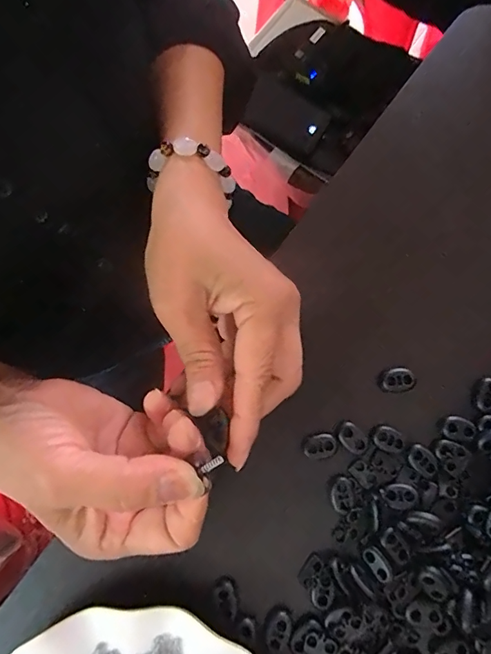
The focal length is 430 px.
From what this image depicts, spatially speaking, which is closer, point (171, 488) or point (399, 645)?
point (171, 488)

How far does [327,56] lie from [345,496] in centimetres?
60.4

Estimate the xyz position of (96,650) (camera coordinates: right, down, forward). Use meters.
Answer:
(-0.080, 0.174, 0.248)

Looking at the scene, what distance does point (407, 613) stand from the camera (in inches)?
9.73

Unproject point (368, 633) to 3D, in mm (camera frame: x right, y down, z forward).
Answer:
(68, 170, 244)

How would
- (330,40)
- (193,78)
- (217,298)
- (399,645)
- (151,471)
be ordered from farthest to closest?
1. (330,40)
2. (193,78)
3. (399,645)
4. (217,298)
5. (151,471)

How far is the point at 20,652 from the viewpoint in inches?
9.64

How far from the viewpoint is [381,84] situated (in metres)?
0.597

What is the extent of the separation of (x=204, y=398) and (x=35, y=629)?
0.530 ft

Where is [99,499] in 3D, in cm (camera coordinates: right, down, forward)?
(-6.0, 7.1, 18.7)

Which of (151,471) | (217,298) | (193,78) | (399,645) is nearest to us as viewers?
(151,471)

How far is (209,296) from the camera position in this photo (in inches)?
8.70

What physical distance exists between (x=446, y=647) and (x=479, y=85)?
0.413 meters

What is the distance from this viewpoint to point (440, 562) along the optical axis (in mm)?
246

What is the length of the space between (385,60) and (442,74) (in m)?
0.313

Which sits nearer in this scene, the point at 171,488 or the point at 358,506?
the point at 171,488

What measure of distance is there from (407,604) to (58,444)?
208mm

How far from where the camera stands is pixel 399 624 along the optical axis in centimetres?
24.8

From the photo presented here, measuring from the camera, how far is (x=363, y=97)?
593mm

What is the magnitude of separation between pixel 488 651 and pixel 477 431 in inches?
4.71

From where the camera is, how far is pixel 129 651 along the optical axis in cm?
24.9

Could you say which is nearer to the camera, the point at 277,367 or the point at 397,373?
the point at 277,367

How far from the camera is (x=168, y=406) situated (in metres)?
0.221
